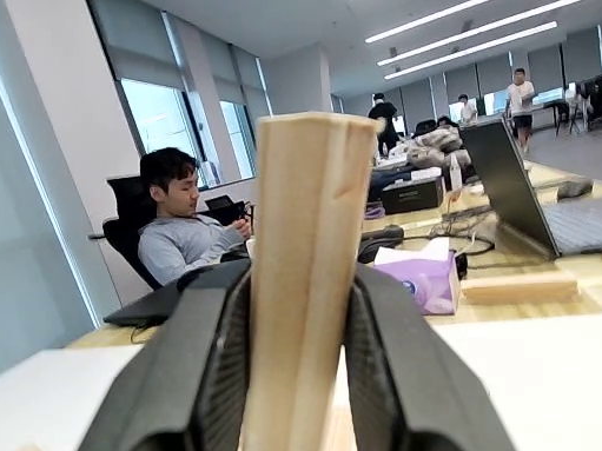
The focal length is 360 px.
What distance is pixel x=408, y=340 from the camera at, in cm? 6.5 centimetres
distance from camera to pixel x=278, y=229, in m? 0.077 metres
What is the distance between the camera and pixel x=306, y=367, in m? 0.085 metres
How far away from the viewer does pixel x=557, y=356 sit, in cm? 32.5 centimetres
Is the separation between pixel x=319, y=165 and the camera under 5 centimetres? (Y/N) N
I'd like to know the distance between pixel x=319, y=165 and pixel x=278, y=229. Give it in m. 0.016 metres
